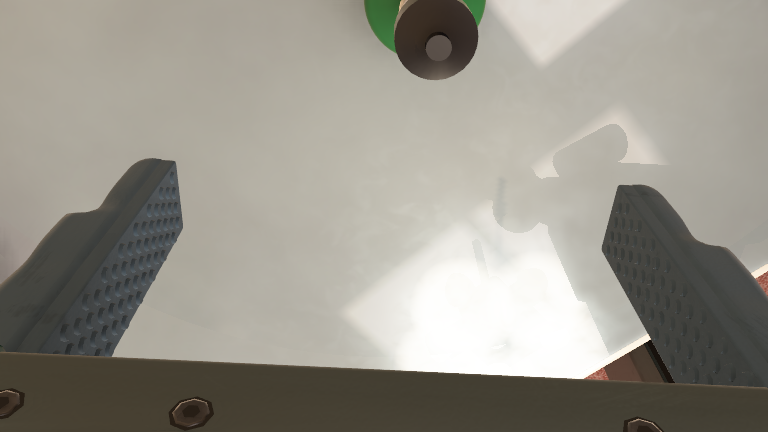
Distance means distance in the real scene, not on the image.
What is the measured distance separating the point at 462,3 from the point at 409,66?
1.79 inches

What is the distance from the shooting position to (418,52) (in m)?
0.356

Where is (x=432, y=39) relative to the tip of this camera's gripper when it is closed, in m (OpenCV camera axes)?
(0.023, -0.093, 0.176)

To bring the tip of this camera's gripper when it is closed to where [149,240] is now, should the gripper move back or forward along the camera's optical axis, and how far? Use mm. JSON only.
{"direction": "back", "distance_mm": 24}

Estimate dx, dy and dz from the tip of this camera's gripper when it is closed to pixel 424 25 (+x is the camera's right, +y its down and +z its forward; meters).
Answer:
(0.019, -0.103, 0.185)

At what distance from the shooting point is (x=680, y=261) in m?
0.129

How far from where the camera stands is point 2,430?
0.066 metres

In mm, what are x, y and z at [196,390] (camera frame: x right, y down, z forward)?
(-22, 20, 72)

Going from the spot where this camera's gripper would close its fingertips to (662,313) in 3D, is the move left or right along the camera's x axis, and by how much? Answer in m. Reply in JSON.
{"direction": "right", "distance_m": 0.055}

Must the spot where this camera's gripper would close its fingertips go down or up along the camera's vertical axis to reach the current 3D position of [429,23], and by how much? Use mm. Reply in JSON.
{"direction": "up", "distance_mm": 103}

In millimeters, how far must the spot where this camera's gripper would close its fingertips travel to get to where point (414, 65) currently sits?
218

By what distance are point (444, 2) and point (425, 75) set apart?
0.139ft

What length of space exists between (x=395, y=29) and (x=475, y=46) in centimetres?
4.7

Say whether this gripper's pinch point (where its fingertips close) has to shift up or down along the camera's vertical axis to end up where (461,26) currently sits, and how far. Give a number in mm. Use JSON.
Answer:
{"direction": "up", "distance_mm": 103}

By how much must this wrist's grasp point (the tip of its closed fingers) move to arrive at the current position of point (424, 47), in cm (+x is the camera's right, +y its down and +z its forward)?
(1.9, -9.1, 18.7)

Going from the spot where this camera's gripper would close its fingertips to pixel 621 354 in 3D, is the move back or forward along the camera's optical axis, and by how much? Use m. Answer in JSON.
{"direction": "forward", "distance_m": 0.597}

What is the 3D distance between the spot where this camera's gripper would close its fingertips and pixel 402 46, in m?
0.217

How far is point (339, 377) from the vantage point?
0.248ft

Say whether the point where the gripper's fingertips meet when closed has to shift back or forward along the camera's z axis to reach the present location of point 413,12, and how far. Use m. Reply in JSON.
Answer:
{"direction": "forward", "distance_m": 0.187}

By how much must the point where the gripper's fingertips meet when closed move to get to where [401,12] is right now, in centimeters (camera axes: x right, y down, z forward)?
(0.7, -11.3, 19.5)
